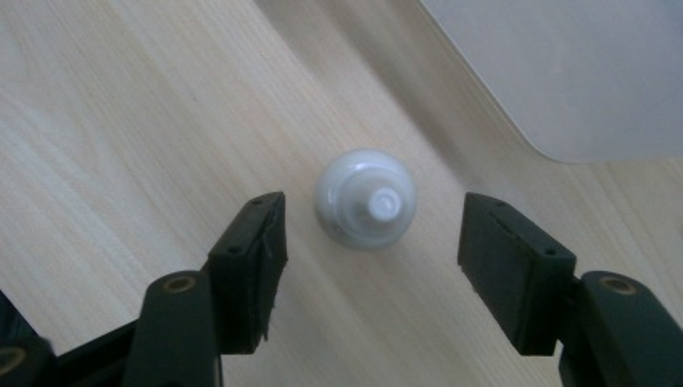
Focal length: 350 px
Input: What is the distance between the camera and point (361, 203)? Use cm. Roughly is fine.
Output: 14 cm.
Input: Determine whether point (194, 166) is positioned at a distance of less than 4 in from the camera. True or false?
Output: False.
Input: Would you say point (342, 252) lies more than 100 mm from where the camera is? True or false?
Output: True.
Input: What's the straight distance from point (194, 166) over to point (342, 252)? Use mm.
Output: 74 mm.
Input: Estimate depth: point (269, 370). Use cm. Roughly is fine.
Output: 15 cm.
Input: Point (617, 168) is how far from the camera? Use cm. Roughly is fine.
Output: 16 cm.
